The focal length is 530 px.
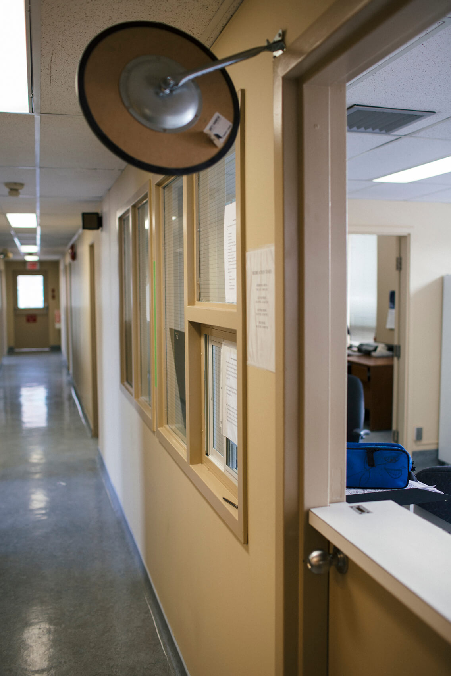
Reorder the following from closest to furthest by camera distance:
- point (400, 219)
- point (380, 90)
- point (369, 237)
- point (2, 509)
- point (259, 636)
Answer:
point (259, 636)
point (380, 90)
point (2, 509)
point (400, 219)
point (369, 237)

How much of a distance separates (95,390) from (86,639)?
13.0 ft

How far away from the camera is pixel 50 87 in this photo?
2203mm

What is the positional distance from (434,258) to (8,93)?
4.35 metres

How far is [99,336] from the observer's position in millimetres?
5488

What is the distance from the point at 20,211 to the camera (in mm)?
5707

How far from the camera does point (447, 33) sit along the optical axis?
1.71 meters

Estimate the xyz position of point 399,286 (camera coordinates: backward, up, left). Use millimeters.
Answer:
(-5383, 519, -1756)

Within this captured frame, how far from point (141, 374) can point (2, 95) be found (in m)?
1.86

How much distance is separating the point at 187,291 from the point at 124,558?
7.40ft

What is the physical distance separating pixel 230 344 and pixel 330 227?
664 millimetres

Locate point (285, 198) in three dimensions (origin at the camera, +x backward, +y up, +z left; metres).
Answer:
(-1.27, 0.33, -0.14)

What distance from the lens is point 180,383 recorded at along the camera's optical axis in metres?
2.51

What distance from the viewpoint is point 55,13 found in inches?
64.1

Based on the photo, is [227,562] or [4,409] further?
[4,409]

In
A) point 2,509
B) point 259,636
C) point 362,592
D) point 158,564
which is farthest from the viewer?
point 2,509

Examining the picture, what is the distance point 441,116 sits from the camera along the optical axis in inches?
105

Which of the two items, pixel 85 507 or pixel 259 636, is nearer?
pixel 259 636

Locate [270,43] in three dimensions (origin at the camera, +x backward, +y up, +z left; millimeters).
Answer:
(-1279, 707, -107)

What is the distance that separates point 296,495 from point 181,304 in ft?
4.20

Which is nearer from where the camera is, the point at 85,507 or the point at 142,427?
the point at 142,427

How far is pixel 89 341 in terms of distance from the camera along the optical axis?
6906 millimetres

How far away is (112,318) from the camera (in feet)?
14.6
